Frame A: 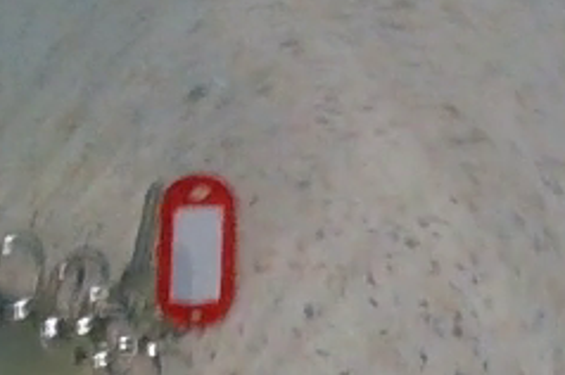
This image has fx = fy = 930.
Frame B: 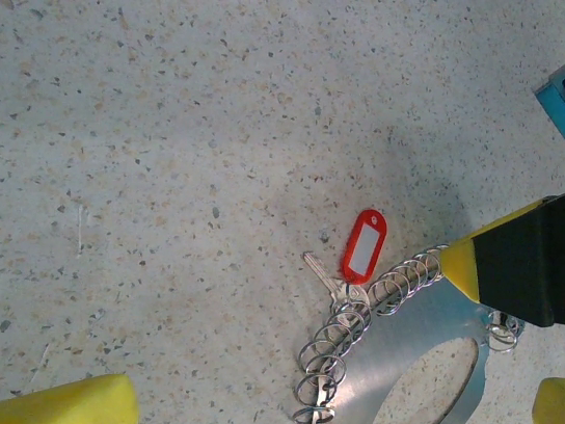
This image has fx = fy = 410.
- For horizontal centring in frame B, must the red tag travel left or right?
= left
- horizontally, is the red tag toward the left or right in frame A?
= left
